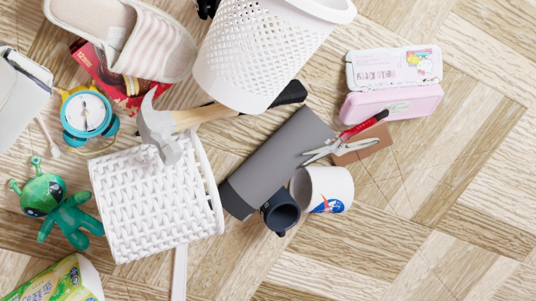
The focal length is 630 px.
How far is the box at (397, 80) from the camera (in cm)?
117.1
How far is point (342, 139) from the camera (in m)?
1.14
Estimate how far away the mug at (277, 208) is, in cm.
122.9
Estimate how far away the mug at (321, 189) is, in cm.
123.5
